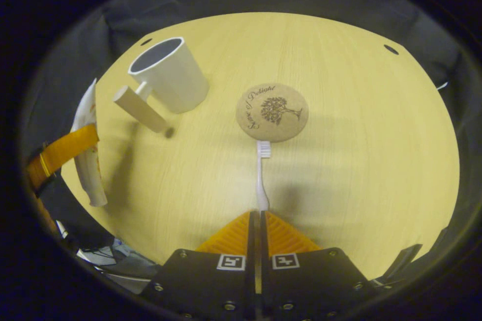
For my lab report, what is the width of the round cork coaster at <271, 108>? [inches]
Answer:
approximately 3.2 in
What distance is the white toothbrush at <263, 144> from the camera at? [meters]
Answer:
approximately 0.154 m
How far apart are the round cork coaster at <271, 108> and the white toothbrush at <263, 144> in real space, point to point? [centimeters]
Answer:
approximately 4.8 cm
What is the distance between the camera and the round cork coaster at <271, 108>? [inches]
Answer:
approximately 6.6 in
